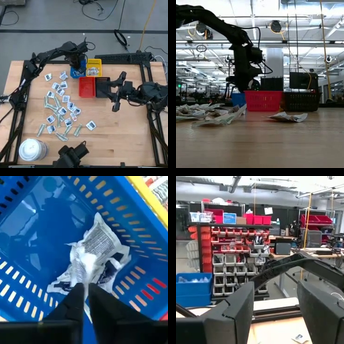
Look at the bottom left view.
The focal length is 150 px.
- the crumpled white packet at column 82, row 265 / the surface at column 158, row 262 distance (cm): 6.4
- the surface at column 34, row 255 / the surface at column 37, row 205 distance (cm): 4.4
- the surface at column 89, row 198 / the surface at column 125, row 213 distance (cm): 3.6
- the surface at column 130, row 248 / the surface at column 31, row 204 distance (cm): 9.9
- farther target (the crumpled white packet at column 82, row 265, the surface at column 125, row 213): crumpled white packet at column 82, row 265
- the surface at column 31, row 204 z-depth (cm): 12.5
